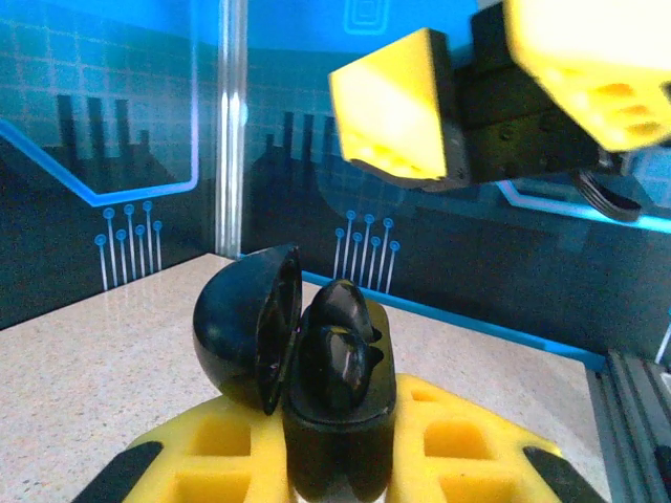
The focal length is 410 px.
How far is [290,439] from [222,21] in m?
0.84

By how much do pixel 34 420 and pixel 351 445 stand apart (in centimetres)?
46.0

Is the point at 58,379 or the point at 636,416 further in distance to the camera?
the point at 636,416

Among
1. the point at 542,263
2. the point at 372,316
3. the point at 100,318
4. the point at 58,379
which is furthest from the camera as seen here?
the point at 542,263

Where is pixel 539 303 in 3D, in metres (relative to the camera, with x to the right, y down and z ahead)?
(0.329, 0.085, 0.655)

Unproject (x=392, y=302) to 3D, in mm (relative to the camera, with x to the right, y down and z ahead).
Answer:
(104, 94, 747)

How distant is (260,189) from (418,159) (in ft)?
2.36

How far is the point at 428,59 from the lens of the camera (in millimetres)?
152

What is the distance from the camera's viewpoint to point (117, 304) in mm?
617

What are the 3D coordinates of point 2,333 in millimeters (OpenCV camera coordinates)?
(-425, 106, 516)

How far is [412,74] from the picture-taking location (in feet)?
0.48

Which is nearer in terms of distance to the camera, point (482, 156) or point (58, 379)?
point (482, 156)

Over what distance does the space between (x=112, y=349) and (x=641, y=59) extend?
1.872 ft

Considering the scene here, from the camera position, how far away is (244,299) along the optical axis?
0.07m

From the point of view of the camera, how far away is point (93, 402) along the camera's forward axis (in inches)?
16.57

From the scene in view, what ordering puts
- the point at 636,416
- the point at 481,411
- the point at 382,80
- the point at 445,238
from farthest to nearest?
the point at 445,238, the point at 636,416, the point at 382,80, the point at 481,411

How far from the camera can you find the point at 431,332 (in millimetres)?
633

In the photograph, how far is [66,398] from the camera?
0.42m

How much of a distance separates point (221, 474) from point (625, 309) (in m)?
0.71

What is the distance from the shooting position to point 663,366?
0.60m

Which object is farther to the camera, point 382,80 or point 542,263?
point 542,263

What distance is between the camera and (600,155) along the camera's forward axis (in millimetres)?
140

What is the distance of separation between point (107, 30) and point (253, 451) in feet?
2.25
